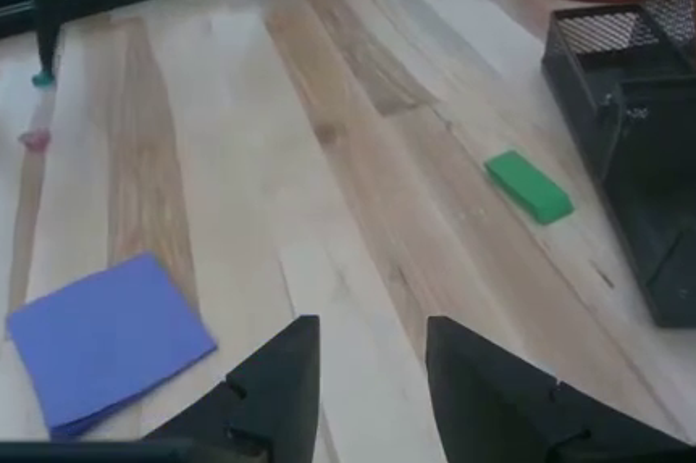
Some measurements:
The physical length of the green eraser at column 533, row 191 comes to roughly 1.9 inches.
